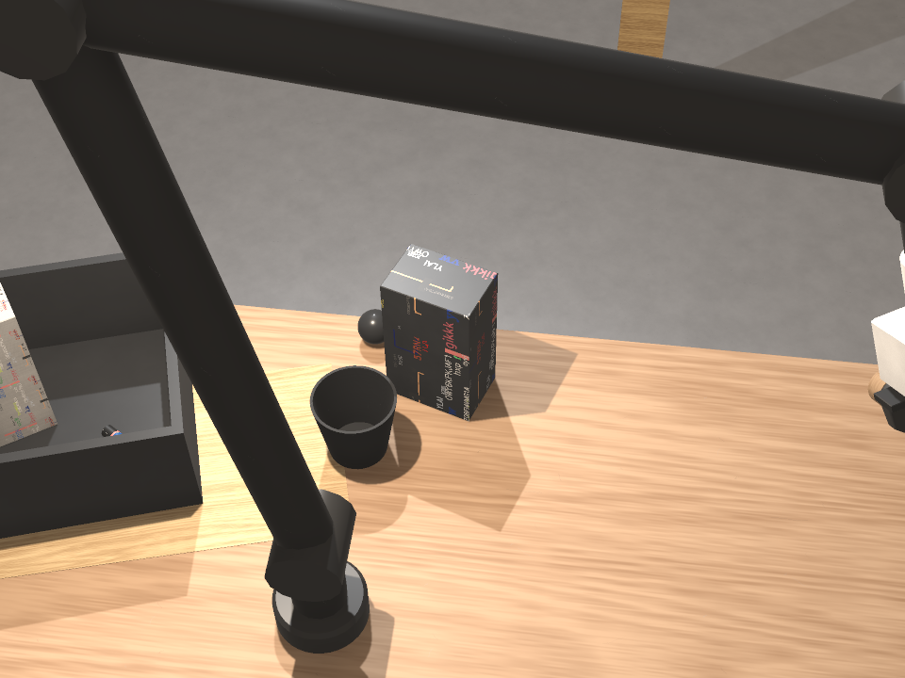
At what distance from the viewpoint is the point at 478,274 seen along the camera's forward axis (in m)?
1.283

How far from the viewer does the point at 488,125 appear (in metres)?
3.022

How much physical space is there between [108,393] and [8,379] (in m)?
0.131

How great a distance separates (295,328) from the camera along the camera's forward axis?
1.462 m

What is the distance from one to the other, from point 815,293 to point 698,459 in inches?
56.13

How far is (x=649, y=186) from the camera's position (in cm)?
287.4

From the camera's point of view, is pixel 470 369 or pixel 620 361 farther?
pixel 620 361

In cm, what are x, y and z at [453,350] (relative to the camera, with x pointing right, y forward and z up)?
(0.1, 129.3, -1.2)

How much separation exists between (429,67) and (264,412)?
342 mm

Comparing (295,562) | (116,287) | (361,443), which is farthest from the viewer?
(116,287)

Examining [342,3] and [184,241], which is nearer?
[342,3]

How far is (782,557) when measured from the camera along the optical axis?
1254 mm

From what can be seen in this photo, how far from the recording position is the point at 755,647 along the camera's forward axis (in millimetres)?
1191

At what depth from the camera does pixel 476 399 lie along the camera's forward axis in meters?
1.369

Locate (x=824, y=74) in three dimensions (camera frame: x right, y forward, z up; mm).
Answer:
(919, 3141, 654)

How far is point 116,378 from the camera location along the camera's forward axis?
4.626 feet

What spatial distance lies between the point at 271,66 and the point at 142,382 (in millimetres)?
747

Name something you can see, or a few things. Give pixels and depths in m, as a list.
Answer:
- ball (371, 327): 1.415 m
